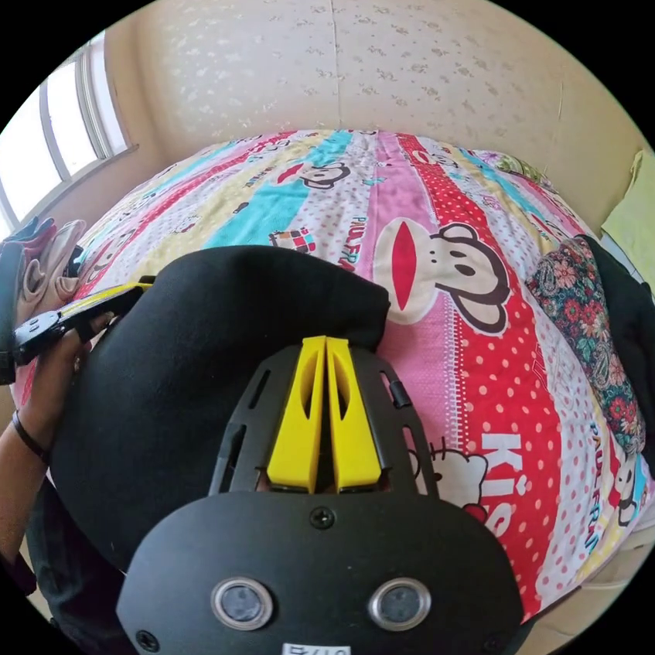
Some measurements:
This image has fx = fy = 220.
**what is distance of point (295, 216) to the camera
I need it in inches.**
Looks like 13.3 in.

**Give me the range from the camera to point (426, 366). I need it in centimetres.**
Maybe 17.5 cm.

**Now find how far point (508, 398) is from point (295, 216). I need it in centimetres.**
It's about 37.9 cm.

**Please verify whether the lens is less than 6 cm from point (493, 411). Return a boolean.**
False

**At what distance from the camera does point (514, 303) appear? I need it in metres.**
Point (514, 303) sits about 0.207 m away.

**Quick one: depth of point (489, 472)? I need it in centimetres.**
I'd estimate 10.8 cm.

